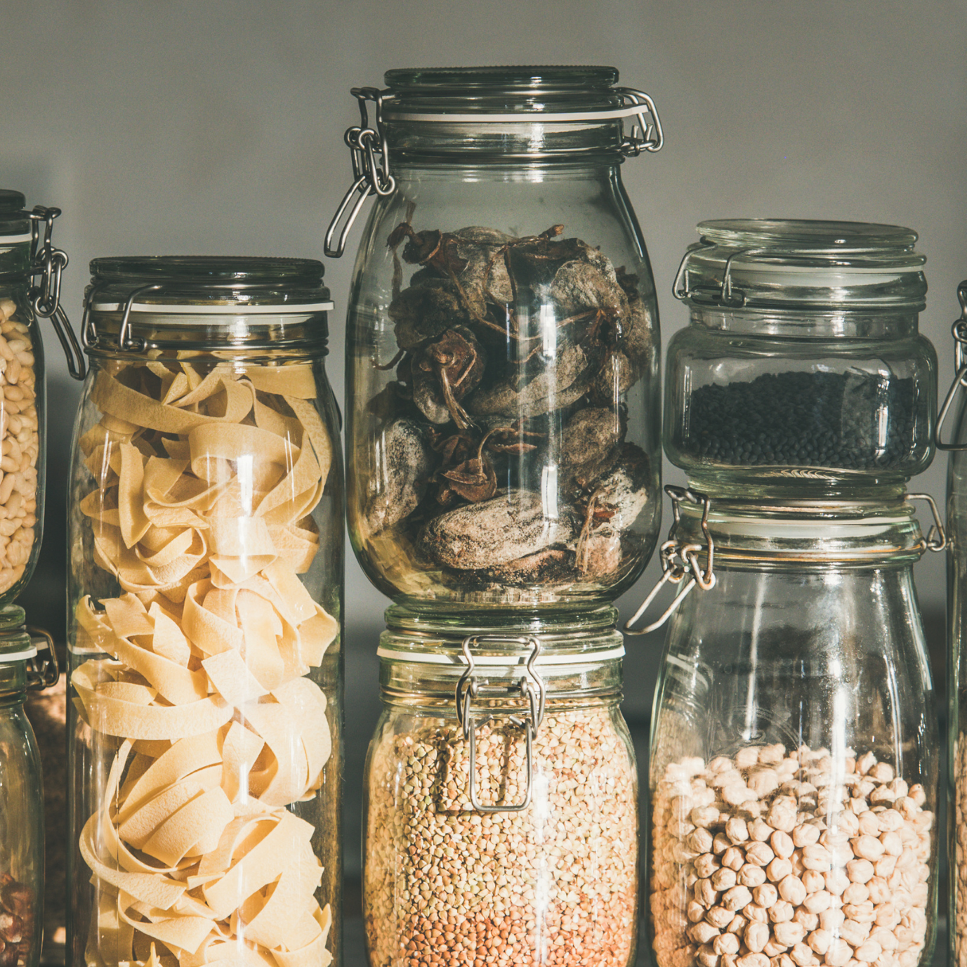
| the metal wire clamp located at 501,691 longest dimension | 2.6 in |
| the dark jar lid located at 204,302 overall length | 3.7 in |
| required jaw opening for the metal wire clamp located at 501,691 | 1.3 in |
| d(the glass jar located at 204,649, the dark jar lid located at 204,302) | 5.2 in |
